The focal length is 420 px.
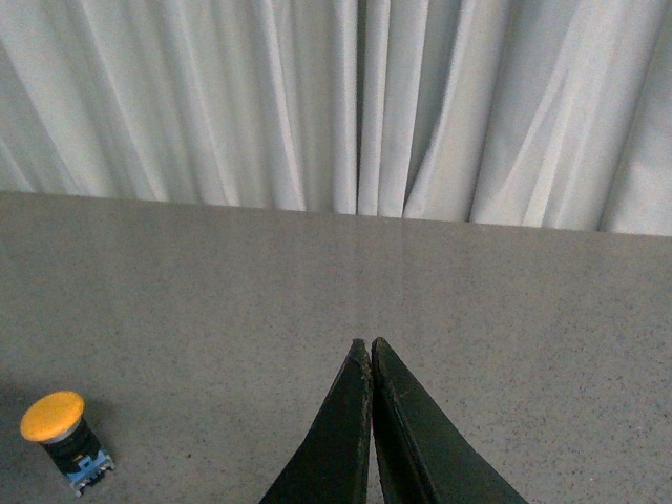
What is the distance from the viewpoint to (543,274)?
520mm

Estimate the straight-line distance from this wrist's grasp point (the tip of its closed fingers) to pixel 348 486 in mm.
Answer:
44

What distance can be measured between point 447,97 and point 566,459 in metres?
0.415

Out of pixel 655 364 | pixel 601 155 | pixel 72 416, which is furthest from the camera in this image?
pixel 601 155

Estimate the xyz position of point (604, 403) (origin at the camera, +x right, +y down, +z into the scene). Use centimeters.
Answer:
(23.0, 12.6, 35.6)

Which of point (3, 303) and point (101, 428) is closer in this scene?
point (101, 428)

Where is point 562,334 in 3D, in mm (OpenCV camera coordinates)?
(234, 80, 429)

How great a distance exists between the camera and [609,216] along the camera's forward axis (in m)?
0.594

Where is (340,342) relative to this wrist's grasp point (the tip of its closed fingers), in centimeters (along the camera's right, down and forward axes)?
(-0.3, 6.6, 33.2)

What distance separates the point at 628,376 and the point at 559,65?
33.8 centimetres

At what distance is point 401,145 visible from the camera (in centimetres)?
57.9

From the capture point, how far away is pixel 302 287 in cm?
51.6

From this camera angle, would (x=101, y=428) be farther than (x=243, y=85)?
No

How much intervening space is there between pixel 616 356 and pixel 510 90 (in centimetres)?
32.4

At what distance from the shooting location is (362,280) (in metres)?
0.523

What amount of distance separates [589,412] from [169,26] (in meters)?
0.665

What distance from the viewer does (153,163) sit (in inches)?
28.31

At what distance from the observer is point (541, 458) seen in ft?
1.041

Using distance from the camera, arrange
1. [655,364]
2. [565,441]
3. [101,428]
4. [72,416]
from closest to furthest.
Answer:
1. [72,416]
2. [565,441]
3. [101,428]
4. [655,364]

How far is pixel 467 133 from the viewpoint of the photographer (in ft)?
1.886

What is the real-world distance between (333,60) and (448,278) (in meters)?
0.319

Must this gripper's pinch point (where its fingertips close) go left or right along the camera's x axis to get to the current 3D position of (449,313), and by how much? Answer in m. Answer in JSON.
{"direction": "right", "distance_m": 0.118}

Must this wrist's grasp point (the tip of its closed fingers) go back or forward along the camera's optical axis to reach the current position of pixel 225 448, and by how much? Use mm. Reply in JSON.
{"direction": "forward", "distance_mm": 234}

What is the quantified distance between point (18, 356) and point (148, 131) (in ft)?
1.334

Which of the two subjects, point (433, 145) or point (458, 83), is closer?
point (458, 83)

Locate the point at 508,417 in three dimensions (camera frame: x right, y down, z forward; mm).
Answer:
(145, 135, 348)

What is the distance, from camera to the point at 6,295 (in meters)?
0.514
